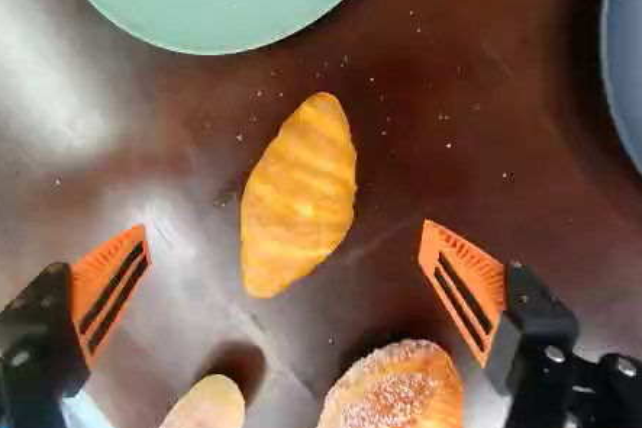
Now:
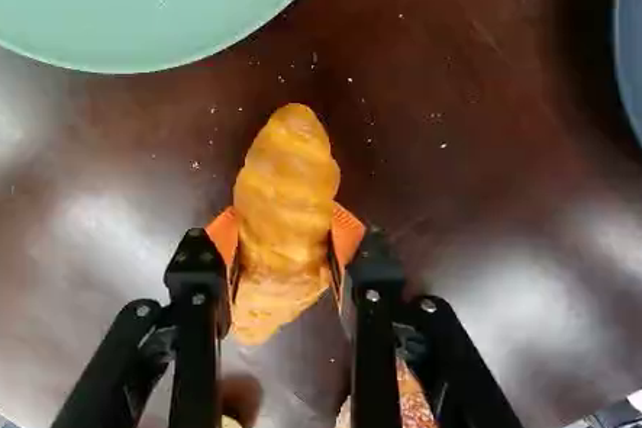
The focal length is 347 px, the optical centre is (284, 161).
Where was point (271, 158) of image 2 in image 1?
[297, 132]
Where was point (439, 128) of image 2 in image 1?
[445, 128]
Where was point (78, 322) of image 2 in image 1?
hidden
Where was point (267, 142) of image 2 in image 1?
[296, 119]
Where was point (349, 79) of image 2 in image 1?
[372, 78]
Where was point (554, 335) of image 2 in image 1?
hidden
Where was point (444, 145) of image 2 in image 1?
[449, 145]
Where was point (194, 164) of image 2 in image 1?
[239, 136]
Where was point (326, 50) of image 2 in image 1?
[356, 53]
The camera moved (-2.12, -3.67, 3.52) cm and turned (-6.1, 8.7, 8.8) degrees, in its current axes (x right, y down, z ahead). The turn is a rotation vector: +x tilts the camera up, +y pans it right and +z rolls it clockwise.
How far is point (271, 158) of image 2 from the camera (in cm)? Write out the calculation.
Match in image 1: (297, 132)
Lens distortion: small
With the camera's turn undone = (297, 132) rotated by (6.1, -8.7, -8.8) degrees = (236, 96)
Disparity in y = 96 − 158 = -62 px
Pixels from centre = 96 − 161 = -65 px
Depth = (focal length × move down − pixels from centre × move ahead) ÷ disparity = (347 × (-3.67) − (-65) × 3.52) ÷ (-62) = (-1273.49 − (-228.8)) ÷ (-62) = -1044.69 ÷ (-62) = 16.8 cm
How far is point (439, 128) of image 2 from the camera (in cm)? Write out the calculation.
Match in image 1: (445, 128)
Lens distortion: small
With the camera's turn undone = (445, 128) rotated by (6.1, -8.7, -8.8) degrees = (378, 74)
Disparity in x = 378 − 439 = -61 px
Pixels from centre = 378 − 284 = 94 px
Depth = (focal length × move right − pixels from centre × move ahead) ÷ disparity = (347 × (-2.12) − 94 × 3.52) ÷ (-61) = (-735.64 − 330.88) ÷ (-61) = -1066.52 ÷ (-61) = 17.5 cm
